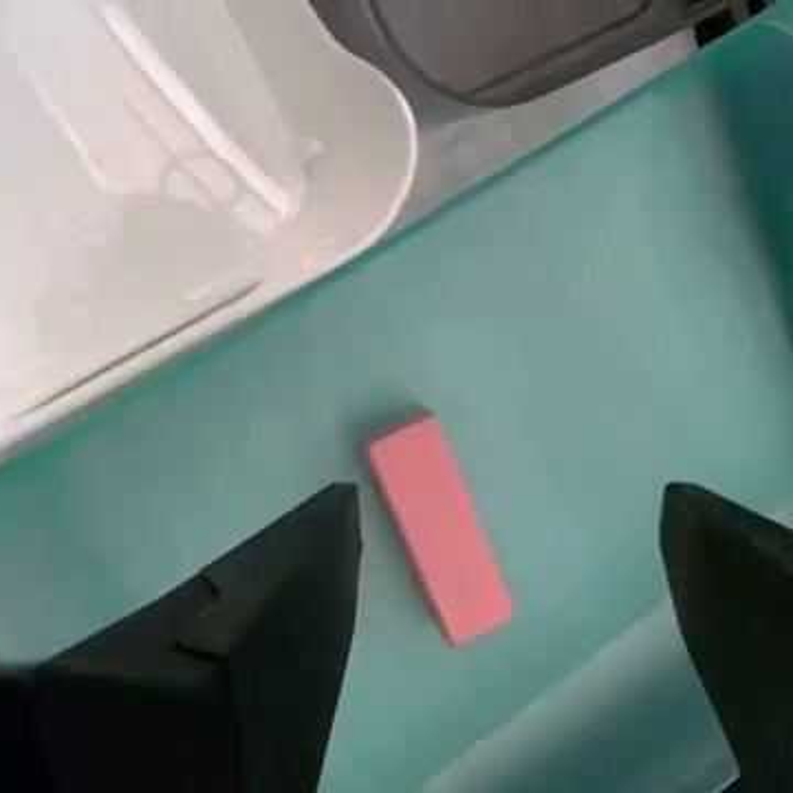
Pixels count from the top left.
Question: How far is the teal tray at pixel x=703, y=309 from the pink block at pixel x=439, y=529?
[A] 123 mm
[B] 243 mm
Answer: [A] 123 mm

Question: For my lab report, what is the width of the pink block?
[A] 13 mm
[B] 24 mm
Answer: [B] 24 mm

